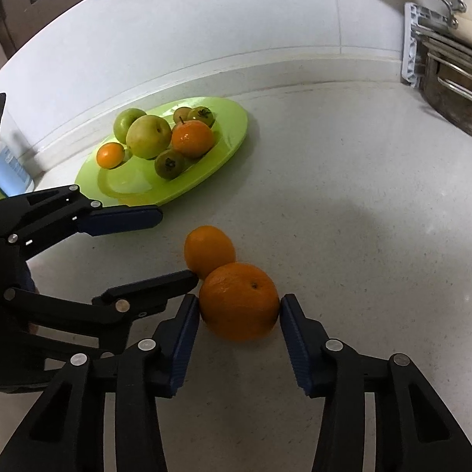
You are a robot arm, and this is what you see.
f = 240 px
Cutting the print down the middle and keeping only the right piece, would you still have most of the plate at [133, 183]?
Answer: no
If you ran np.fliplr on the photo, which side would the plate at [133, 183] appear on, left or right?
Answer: right
